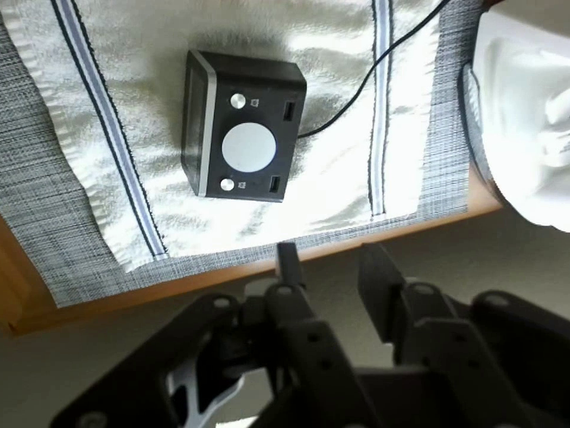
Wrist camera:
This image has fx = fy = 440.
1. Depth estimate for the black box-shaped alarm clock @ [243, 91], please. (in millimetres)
293
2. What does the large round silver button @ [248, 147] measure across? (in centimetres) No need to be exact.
4
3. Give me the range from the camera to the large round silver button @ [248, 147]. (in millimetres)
314
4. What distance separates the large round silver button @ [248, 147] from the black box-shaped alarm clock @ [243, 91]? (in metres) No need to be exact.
0.04
